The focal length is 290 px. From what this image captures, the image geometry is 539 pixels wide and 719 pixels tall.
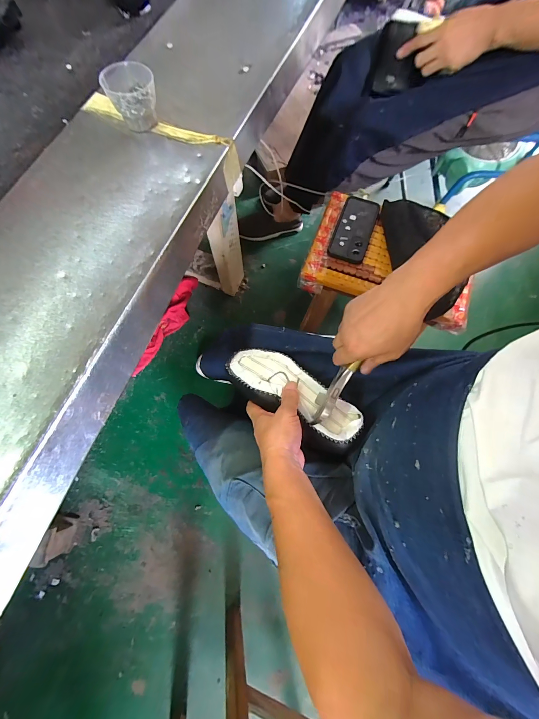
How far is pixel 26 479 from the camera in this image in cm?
27.5

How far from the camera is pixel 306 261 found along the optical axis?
623 mm

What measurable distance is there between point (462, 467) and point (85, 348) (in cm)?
38.9

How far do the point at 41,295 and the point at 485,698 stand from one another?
63.5 centimetres

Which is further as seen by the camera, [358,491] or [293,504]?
[358,491]

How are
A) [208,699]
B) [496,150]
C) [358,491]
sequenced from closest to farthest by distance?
[358,491]
[208,699]
[496,150]

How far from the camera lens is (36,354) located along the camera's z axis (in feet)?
1.017

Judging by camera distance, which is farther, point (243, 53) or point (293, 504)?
point (243, 53)

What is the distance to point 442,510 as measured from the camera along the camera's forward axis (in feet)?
0.849

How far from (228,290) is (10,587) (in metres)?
0.901

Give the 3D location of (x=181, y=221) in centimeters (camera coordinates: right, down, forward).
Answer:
(-10.8, -16.8, 35.0)

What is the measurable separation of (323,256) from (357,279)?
0.294 feet

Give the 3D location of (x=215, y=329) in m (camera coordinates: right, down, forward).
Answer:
(-0.202, -0.114, 1.078)

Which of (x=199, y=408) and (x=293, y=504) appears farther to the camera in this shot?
(x=199, y=408)

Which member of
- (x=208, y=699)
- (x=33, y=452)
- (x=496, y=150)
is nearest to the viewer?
(x=33, y=452)

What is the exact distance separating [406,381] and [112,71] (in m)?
0.546

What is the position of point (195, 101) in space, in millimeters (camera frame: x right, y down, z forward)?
(-107, -372, 414)

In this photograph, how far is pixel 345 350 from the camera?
355mm

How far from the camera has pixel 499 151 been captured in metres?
0.851

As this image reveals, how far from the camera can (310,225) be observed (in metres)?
1.216

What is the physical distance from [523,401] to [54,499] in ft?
1.496

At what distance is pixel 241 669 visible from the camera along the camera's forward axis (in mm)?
642

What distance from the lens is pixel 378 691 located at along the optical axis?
19.3 cm
